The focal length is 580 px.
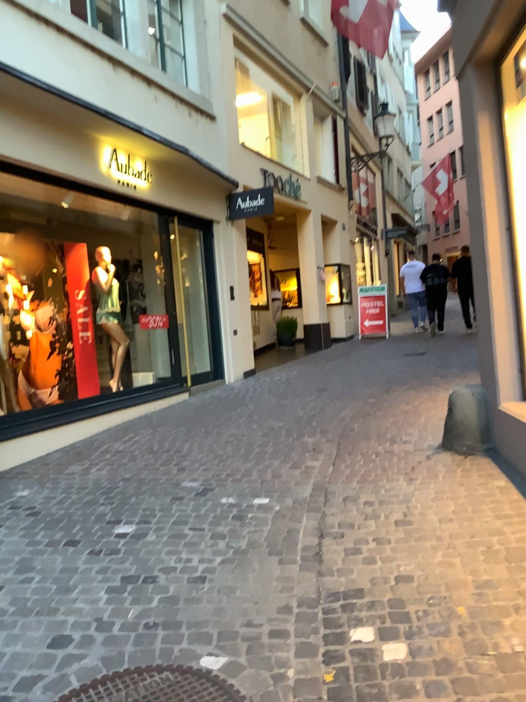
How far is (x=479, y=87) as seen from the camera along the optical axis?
376 cm

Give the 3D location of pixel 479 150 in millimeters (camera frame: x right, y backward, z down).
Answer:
(1425, -3826, -1259)

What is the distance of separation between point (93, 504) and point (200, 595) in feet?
4.67

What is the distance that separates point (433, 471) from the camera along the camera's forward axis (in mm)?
3885

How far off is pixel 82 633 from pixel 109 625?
0.11 metres

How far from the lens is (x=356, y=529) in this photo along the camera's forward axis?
10.3ft

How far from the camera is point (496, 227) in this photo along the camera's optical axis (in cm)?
378

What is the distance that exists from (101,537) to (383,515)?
1.56 meters

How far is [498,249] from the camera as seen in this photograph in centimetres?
377

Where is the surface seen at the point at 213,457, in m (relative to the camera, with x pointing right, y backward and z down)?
(-0.38, -4.67, 0.92)

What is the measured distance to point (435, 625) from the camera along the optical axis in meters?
2.18

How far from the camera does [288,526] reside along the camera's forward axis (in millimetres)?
3238

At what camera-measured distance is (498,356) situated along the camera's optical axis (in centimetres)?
384

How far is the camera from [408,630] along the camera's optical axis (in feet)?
7.11

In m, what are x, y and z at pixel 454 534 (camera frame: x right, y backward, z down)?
(0.96, -2.92, 0.96)

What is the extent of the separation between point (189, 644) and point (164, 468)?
2.31 meters

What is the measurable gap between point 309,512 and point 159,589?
3.62 ft
